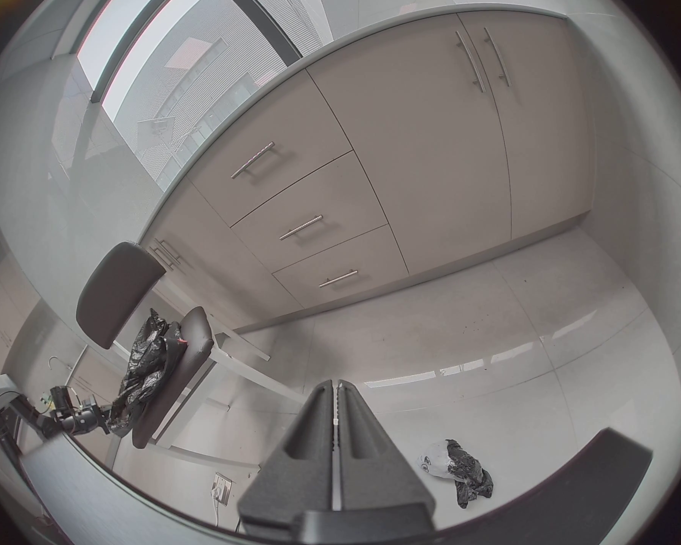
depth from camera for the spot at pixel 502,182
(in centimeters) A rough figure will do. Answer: 42
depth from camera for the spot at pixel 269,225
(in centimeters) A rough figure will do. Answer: 57
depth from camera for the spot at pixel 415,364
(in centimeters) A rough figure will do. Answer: 55
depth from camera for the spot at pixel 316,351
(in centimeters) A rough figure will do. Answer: 78
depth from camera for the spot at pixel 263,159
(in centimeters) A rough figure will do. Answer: 44
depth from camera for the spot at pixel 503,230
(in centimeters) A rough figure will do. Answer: 52
